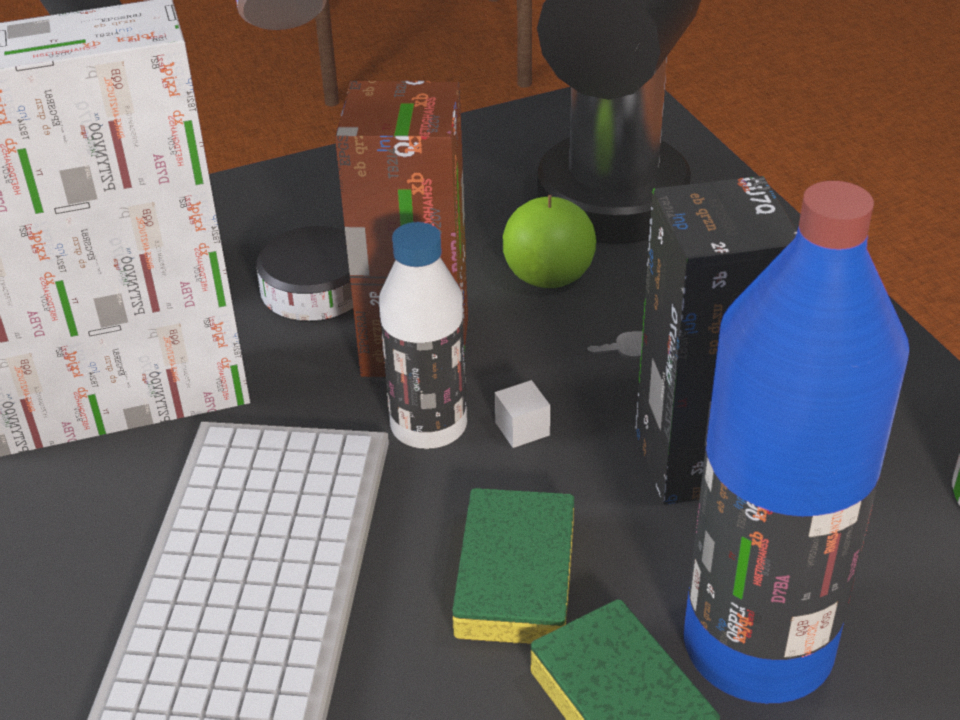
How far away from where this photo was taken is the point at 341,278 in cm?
101.6

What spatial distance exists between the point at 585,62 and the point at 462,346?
26.0 centimetres

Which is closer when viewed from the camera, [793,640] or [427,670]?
[793,640]

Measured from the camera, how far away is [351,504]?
86.4 cm

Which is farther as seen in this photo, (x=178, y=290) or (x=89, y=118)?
(x=178, y=290)

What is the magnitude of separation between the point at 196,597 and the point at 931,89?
7.184ft

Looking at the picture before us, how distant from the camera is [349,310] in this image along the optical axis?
1.034 meters

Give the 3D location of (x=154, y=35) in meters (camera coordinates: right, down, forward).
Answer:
(-0.188, -0.188, 0.784)

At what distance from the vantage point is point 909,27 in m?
2.810

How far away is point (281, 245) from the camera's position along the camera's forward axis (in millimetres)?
1048

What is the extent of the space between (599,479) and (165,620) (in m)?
0.293

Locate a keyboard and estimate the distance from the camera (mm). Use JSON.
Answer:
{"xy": [249, 578], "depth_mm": 820}

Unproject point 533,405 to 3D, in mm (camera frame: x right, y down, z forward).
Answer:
(36, 31, 914)

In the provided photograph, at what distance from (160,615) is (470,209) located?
476 millimetres

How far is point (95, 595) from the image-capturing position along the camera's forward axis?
0.834 m

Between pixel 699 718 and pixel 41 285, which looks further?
pixel 41 285

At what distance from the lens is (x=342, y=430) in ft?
3.019

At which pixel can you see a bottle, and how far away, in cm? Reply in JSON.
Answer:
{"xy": [423, 341], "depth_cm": 86.3}

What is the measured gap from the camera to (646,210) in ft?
3.539
